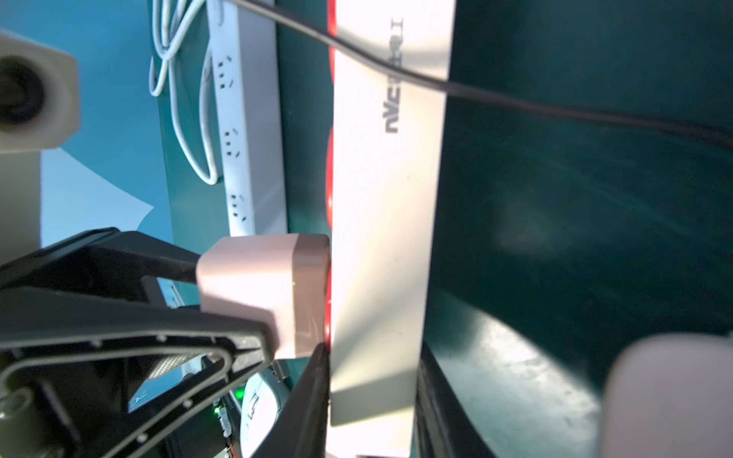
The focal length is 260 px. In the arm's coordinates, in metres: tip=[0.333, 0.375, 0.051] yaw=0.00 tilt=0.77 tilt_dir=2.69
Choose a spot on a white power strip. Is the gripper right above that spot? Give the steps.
White power strip: at (246, 138)
Where the gripper would land: (367, 364)
Gap right in the image ≈ -0.104 m
Gap up in the image ≈ 0.085 m
Image right, in the arm's axes = (cos(yaw), sin(yaw)) = (cos(0.00), sin(0.00)) = (1.000, 0.000)
Image up, in the arm's axes = (-sin(yaw), cos(yaw)) = (0.000, 1.000)
Move = gap right * image right + gap up * image up = -0.104 * (1.000, 0.000) + 0.085 * (0.000, 1.000) = (-0.104, 0.085) m
Goal = tip + move = (0.333, 0.375) + (-0.104, 0.085) = (0.229, 0.460) m
Distance to move = sqrt((-0.104)^2 + 0.085^2) = 0.134 m
Lined up (within 0.02 m)? 0.134 >= 0.02, so no
